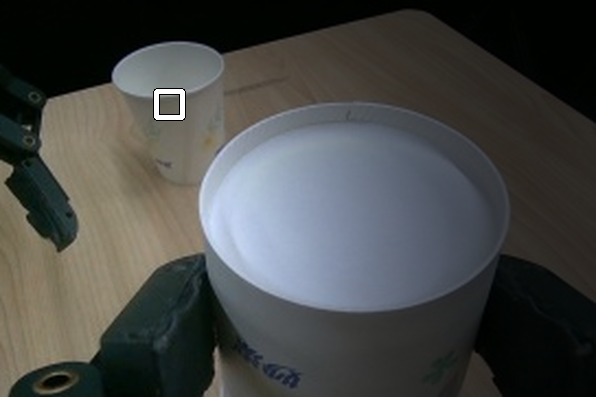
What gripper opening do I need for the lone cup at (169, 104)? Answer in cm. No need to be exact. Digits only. 6
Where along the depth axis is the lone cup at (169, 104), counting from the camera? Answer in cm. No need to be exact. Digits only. 30
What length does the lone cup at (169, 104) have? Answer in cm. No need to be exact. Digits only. 9
